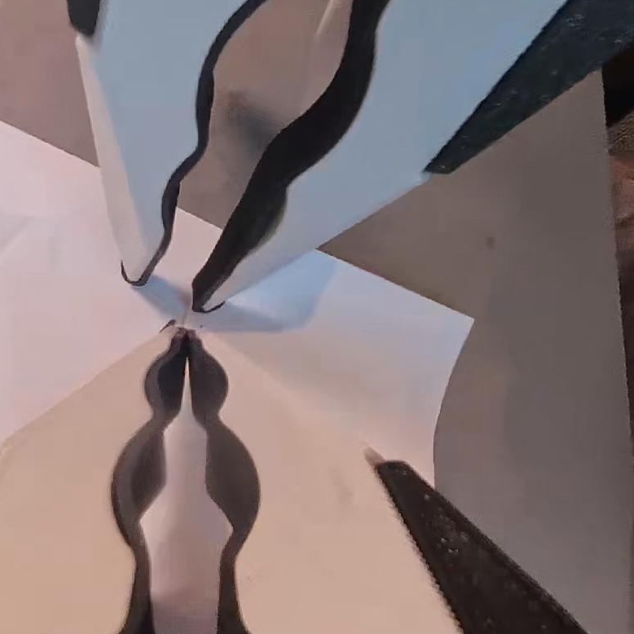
- point column 561, row 385 depth (from camera): 8.5 inches
- point column 57, row 41/point column 574, row 453 closer to camera: Point column 57, row 41
- which farther point column 620, row 363 vs point column 460, row 33: Point column 620, row 363
- d(point column 561, row 385, point column 460, row 33): 5.1 inches
